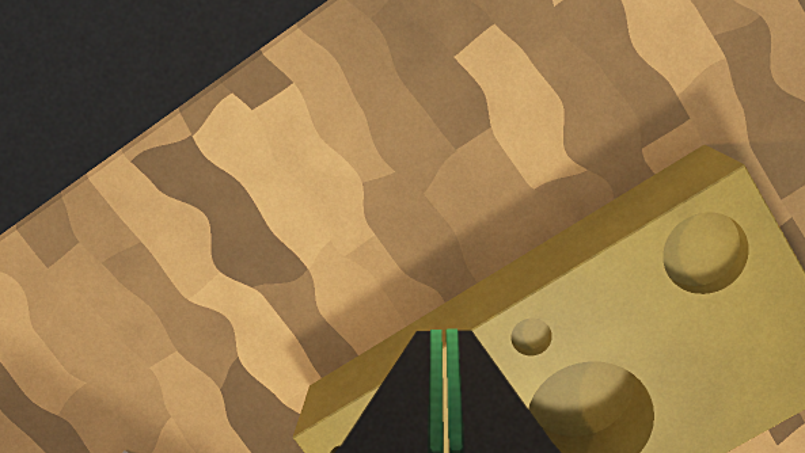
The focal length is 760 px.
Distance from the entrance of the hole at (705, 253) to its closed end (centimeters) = 0.8 centimetres
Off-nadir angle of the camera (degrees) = 16°
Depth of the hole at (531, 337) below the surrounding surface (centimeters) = 0.5 centimetres
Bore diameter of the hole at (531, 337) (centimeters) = 1.4 centimetres
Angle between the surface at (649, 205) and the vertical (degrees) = 0°
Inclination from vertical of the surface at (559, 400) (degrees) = 90°
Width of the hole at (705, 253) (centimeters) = 2.8 centimetres
